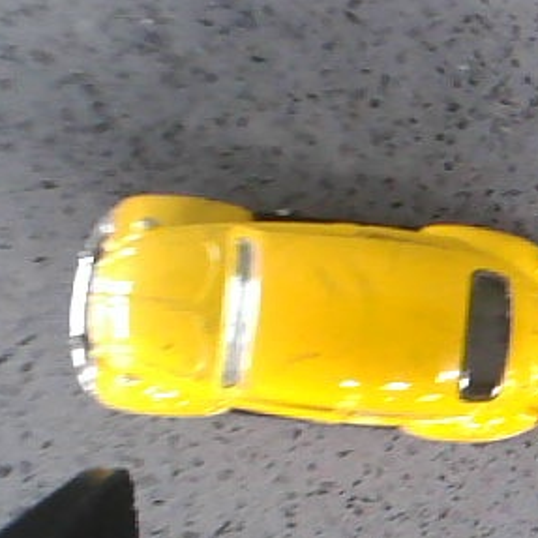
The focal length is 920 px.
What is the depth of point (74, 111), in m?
0.218
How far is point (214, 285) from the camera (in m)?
0.187
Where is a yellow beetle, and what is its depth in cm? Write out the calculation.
Position in the image: (441, 332)
Edges: (318, 421), (336, 223)
Size in pixels = √((336 − 318)² + (421 − 223)²) = 199 px
True size ≈ 4.0 cm
Depth = focal length × true size / size in pixels = 920 × 4.0 / 199 = 18.5 cm
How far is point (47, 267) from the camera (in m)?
0.218
